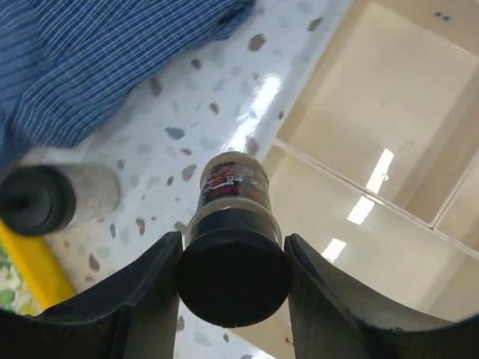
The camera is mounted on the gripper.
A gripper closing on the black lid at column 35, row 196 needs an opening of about 6 cm.
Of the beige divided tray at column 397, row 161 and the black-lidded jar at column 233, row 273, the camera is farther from the beige divided tray.
